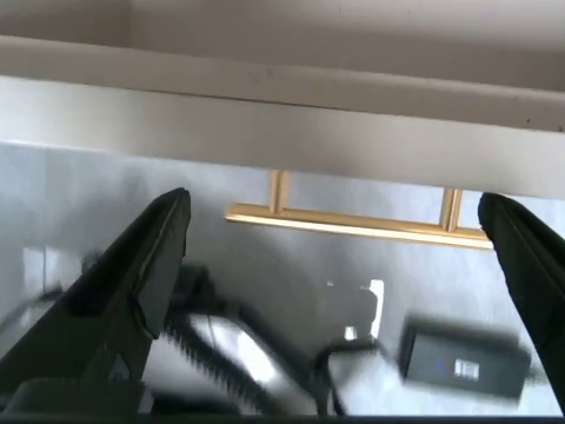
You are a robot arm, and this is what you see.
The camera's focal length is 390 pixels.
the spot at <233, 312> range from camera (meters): 0.471
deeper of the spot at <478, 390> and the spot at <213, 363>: spot at <478, 390>
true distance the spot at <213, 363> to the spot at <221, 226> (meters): 0.287
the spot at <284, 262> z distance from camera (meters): 0.698
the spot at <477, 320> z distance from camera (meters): 0.686
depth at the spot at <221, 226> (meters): 0.697
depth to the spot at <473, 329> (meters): 0.689
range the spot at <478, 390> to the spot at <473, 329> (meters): 0.108
